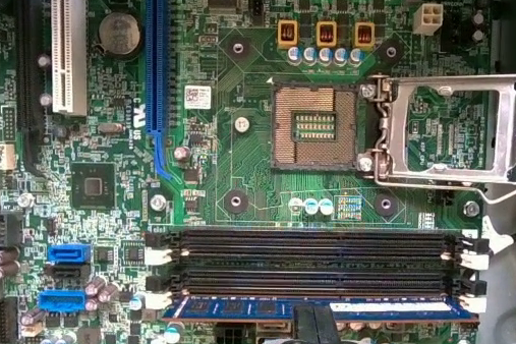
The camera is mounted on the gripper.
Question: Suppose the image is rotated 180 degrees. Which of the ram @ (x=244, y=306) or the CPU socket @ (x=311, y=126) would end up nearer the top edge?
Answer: the ram

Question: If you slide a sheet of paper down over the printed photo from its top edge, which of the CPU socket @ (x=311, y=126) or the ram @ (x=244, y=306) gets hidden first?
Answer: the CPU socket

